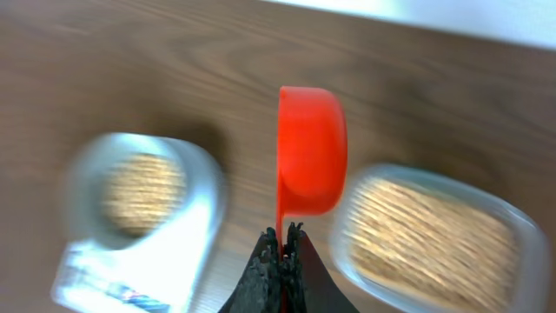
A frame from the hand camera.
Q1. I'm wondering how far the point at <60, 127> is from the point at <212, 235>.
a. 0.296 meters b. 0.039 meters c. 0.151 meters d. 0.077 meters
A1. a

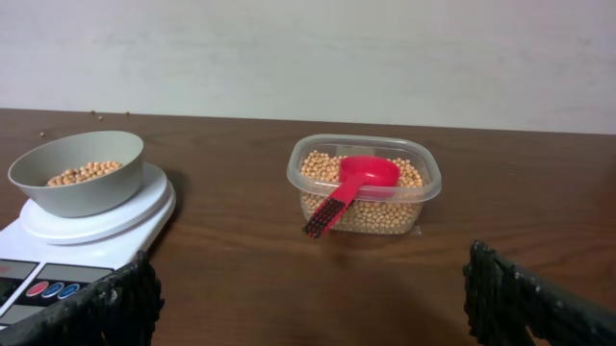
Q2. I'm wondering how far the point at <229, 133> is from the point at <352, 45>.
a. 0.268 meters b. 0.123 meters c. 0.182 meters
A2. a

